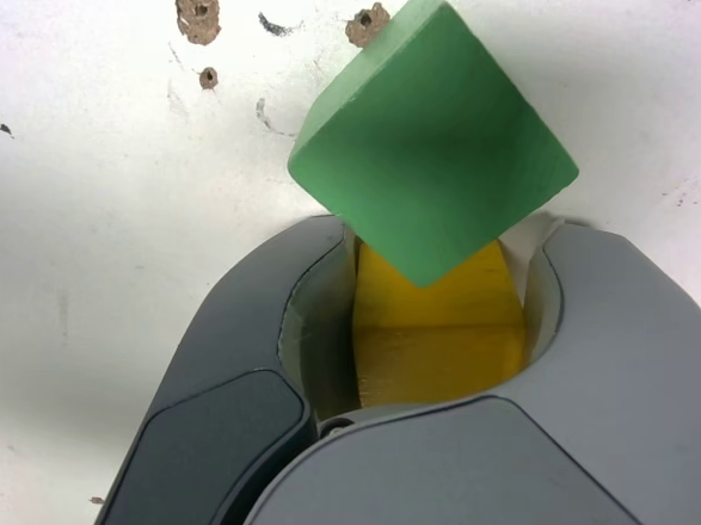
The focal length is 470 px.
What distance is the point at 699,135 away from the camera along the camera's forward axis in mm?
119

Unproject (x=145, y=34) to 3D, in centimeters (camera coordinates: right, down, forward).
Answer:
(-5.0, -5.5, 11.2)

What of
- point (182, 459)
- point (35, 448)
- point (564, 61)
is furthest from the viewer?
point (35, 448)

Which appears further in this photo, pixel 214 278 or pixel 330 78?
pixel 214 278

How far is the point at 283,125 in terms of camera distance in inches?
4.85

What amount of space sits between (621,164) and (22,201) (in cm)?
17.2

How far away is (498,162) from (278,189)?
2.69 inches

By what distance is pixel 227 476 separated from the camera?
62 mm

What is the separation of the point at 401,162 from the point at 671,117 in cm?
8.1

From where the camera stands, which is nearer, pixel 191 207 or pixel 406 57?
pixel 406 57

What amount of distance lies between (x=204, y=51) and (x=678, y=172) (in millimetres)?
128

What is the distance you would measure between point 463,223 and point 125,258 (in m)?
0.111

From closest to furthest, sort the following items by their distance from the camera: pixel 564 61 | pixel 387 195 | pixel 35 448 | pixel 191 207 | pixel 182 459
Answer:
pixel 182 459, pixel 387 195, pixel 564 61, pixel 191 207, pixel 35 448

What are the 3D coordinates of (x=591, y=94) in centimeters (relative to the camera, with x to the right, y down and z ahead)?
(6.0, -4.2, 11.5)

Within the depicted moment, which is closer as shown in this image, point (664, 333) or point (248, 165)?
point (664, 333)

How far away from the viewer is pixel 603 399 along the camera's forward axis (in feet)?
0.200

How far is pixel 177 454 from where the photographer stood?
65 mm

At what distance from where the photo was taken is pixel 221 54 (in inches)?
4.48

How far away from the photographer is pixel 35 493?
0.760 ft

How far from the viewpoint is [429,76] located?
0.076 metres

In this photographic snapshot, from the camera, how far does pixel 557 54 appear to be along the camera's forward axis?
110 mm

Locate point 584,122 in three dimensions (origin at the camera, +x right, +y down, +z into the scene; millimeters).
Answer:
(60, -36, 118)

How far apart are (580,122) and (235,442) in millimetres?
111
